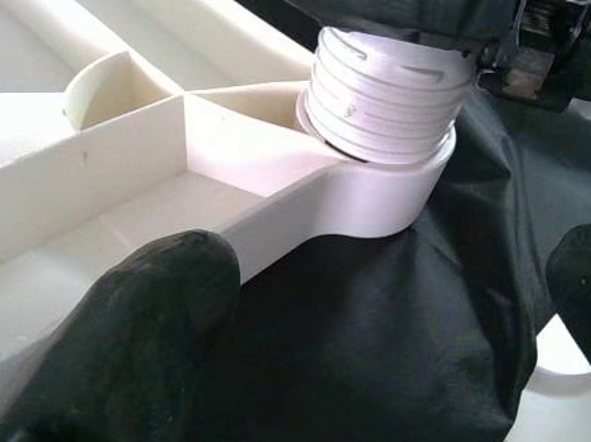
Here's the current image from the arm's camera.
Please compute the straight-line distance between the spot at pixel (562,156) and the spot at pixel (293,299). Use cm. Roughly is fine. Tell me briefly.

Around 18 centimetres, point to point.

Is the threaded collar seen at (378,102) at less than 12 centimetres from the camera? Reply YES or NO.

NO

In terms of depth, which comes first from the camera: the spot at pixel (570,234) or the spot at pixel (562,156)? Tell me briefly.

The spot at pixel (570,234) sits closer.

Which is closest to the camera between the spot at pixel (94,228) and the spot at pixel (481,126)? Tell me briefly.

The spot at pixel (94,228).

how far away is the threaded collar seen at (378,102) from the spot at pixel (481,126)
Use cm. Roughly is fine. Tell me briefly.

Just about 13 centimetres.

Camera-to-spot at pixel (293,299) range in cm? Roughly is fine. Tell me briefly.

The depth is 19 centimetres.

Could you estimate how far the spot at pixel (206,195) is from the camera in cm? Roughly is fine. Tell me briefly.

Approximately 19 centimetres.

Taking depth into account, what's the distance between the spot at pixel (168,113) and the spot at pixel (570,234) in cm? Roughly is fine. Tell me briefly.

The distance is about 12 centimetres.

